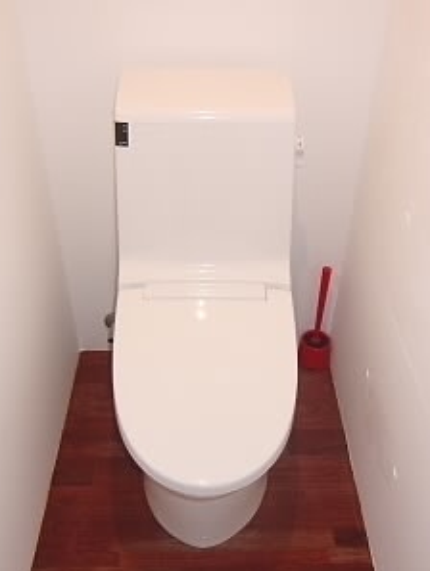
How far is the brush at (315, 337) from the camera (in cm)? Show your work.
Opposite edges: (323, 266), (319, 370)
Actual size across the view: about 31.7 cm
Size in the image = sqrt((323 - 319)^2 + (370 - 266)^2) = 104 px
Focal length: about 570 px
Depth = focal length * actual size / size in the image = 570 * 31.7 / 104 = 173.7 cm
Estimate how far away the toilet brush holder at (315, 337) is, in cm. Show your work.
Opposite edges: (323, 266), (316, 370)
Actual size across the view: about 31.7 cm
Size in the image = sqrt((323 - 316)^2 + (370 - 266)^2) = 104 px
Depth = focal length * actual size / size in the image = 570 * 31.7 / 104 = 173.7 cm
